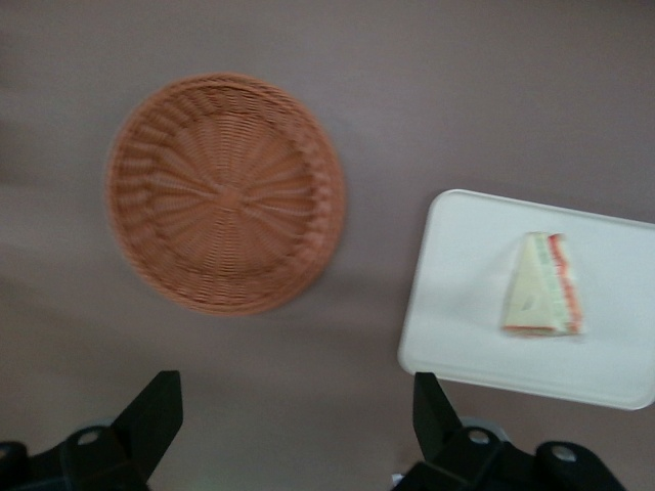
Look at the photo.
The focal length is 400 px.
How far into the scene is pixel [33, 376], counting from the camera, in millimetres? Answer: 578 mm
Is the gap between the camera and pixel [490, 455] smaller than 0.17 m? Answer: Yep
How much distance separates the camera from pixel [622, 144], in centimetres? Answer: 52.3 cm
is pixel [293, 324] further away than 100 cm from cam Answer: Nope
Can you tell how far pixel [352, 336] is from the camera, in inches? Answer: 22.2 in
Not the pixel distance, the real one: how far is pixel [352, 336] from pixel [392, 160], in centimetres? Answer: 25.0 cm
